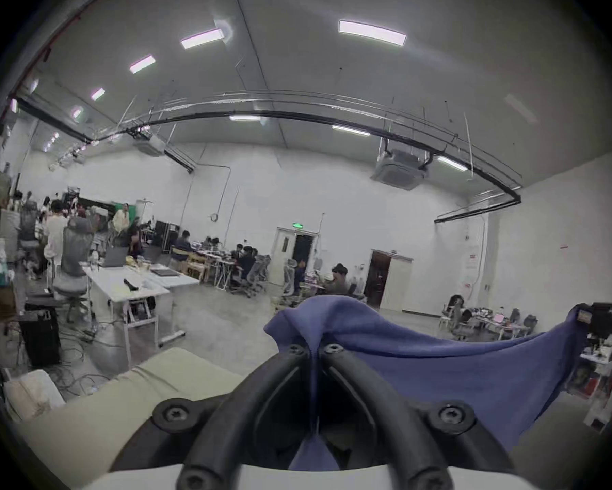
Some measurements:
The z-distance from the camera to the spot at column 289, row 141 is 675.4 centimetres.
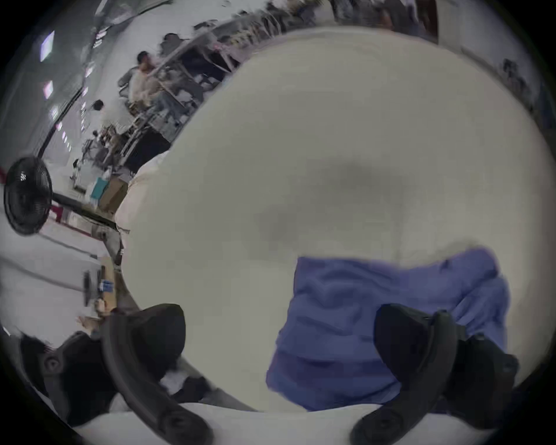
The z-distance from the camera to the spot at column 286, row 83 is 31.1 centimetres.
